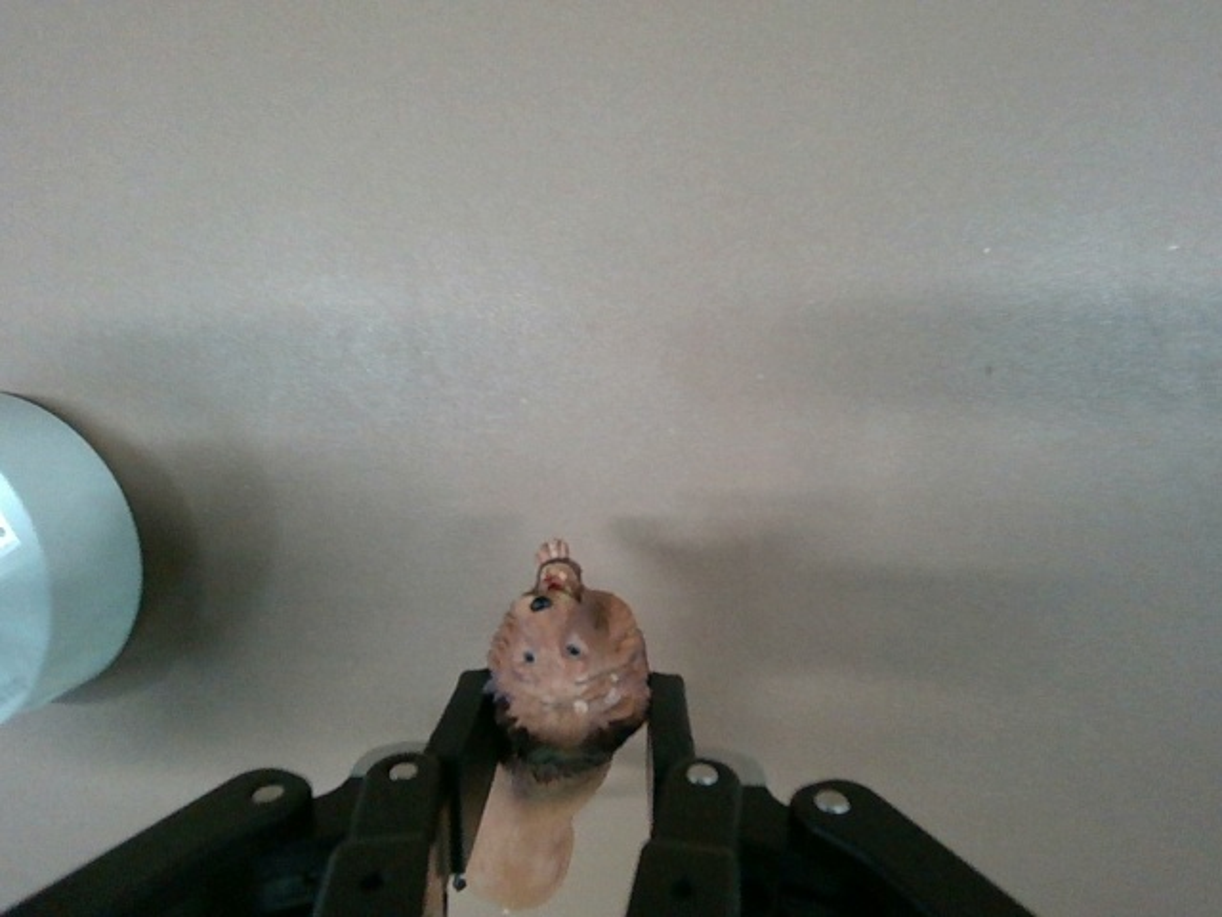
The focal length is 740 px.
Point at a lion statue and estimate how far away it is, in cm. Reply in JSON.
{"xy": [568, 669], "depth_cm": 13.0}
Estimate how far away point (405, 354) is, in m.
0.24
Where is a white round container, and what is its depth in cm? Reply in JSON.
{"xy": [50, 554], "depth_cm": 23.2}
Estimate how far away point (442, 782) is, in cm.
11.7
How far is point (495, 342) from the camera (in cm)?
23.2
